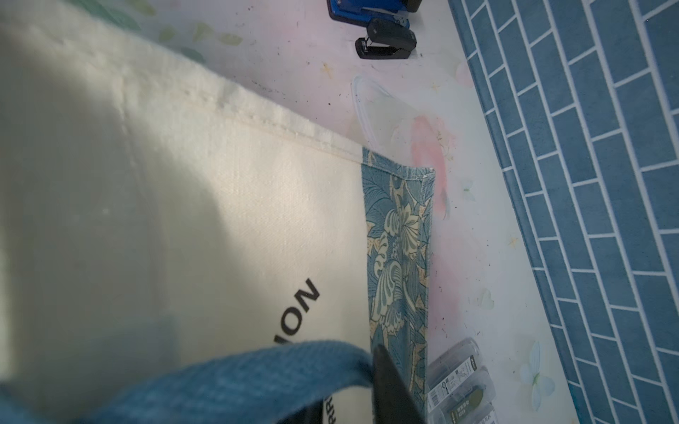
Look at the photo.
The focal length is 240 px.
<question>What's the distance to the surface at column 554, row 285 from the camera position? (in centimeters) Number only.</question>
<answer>50.9</answer>
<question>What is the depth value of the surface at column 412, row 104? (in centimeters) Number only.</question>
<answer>44.6</answer>
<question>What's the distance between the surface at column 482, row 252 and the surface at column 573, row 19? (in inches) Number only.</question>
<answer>15.7</answer>
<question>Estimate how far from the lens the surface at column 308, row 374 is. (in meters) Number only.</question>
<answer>0.065</answer>
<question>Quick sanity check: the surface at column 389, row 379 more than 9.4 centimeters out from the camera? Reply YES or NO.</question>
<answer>NO</answer>
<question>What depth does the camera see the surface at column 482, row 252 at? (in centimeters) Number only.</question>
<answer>46.7</answer>
